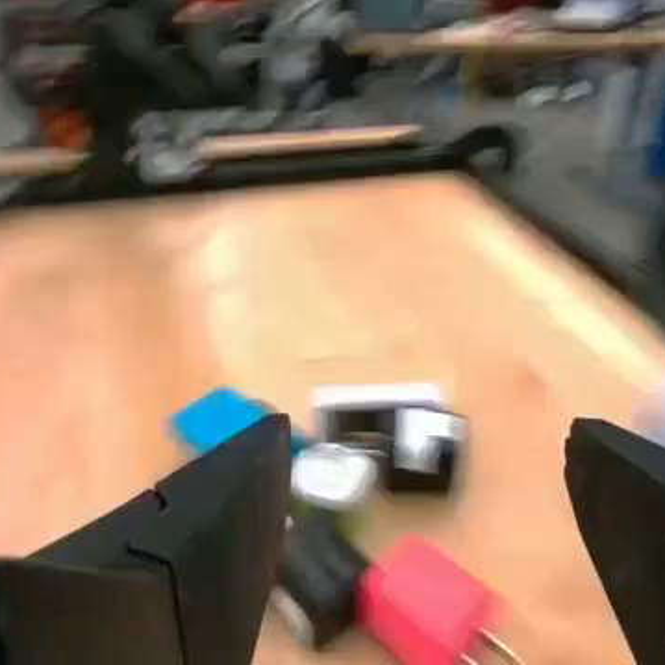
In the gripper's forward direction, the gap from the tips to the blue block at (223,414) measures 16 centimeters.
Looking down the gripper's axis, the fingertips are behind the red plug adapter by 7 centimeters.
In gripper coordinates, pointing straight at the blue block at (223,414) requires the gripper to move down.
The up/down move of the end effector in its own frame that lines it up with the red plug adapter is 11 centimeters down.
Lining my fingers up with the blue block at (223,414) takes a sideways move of 8 centimeters to the left.
